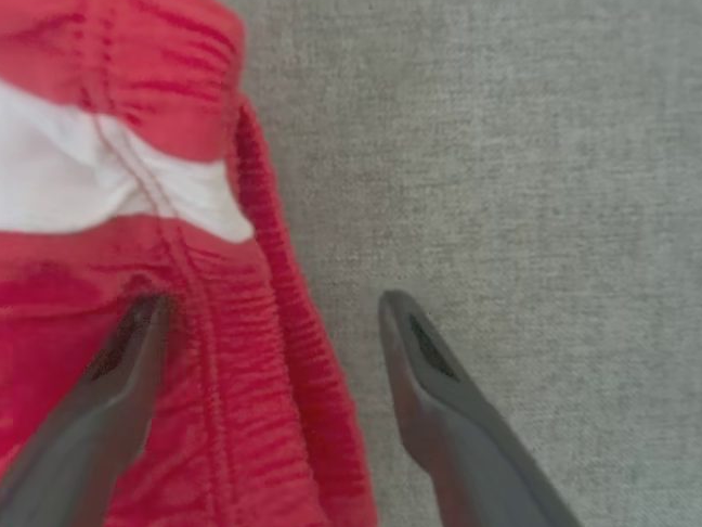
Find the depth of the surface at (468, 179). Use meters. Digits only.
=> 0.111
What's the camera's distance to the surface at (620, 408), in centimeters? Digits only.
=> 11.7
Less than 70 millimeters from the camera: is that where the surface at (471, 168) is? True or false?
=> false
